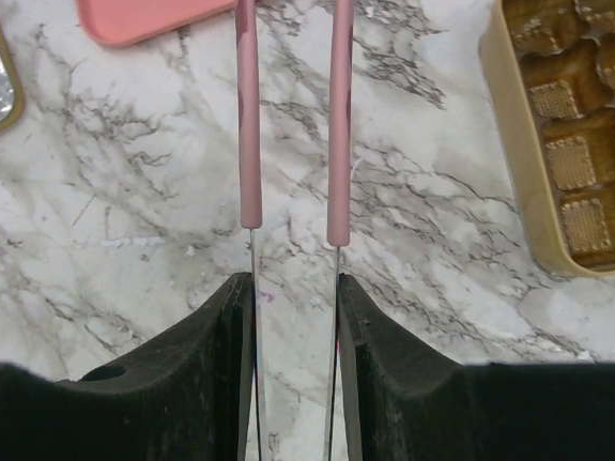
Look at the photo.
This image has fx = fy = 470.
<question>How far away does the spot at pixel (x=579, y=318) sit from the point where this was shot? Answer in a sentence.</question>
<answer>The spot at pixel (x=579, y=318) sits about 297 millimeters away.</answer>
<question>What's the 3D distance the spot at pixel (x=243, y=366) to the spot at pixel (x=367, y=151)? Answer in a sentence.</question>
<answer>I get 244 millimeters.</answer>
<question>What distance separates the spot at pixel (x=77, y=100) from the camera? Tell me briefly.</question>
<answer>Estimated at 379 millimeters.</answer>
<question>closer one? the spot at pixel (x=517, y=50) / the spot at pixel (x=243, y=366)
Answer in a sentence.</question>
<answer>That would be the spot at pixel (x=243, y=366).</answer>
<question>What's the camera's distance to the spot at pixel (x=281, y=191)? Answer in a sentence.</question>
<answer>That's 341 millimeters.</answer>
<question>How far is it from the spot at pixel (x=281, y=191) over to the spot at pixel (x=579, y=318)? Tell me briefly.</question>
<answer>Around 217 millimeters.</answer>
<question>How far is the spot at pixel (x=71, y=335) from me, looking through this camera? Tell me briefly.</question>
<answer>About 361 millimeters.</answer>
